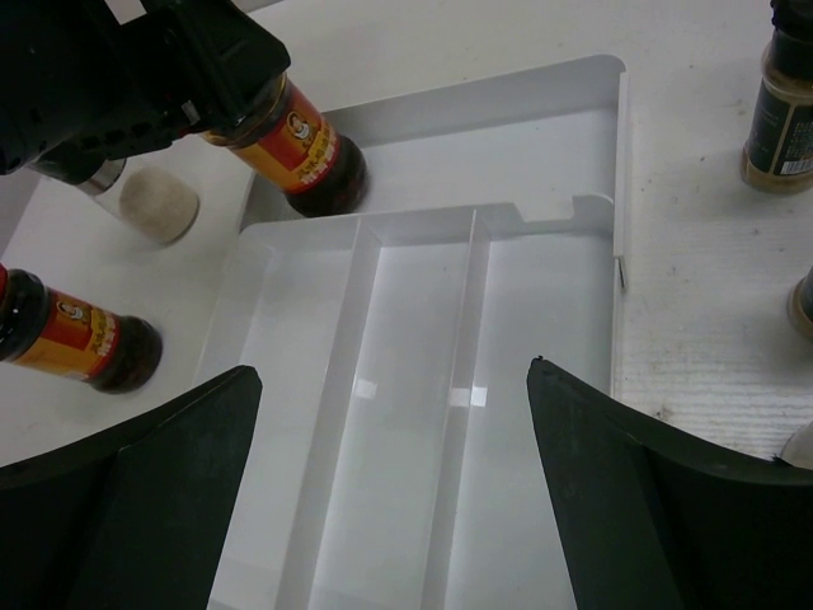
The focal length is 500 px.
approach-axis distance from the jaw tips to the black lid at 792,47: 12.0 centimetres.
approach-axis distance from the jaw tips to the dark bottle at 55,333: 12.5 centimetres.
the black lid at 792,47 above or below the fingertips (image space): Above.
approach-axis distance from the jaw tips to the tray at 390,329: 12.0 centimetres.
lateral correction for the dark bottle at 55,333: Left.
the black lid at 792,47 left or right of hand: Right.
